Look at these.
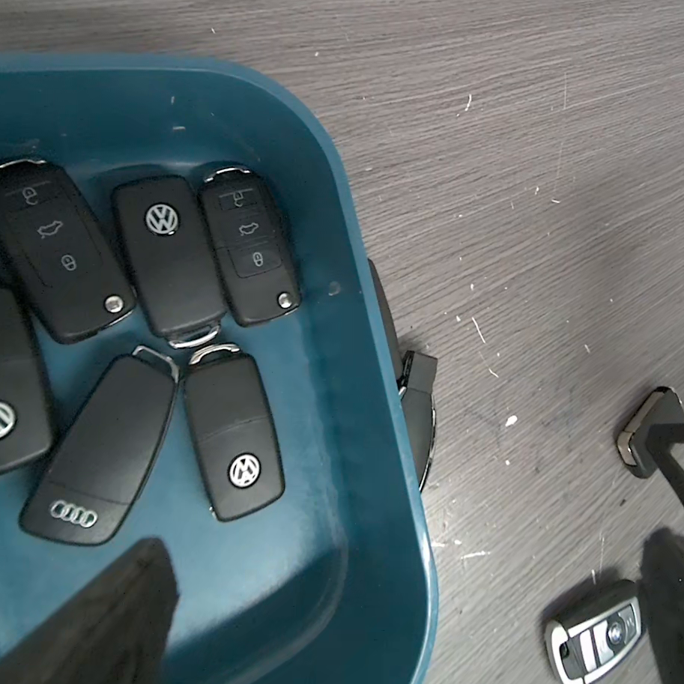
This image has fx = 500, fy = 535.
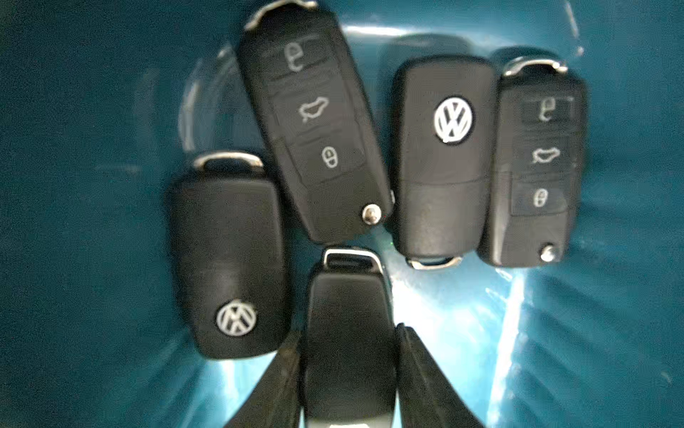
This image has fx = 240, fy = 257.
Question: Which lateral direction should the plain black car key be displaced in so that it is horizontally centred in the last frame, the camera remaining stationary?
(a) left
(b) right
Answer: (a) left

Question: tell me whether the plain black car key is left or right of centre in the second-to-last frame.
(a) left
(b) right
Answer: (a) left

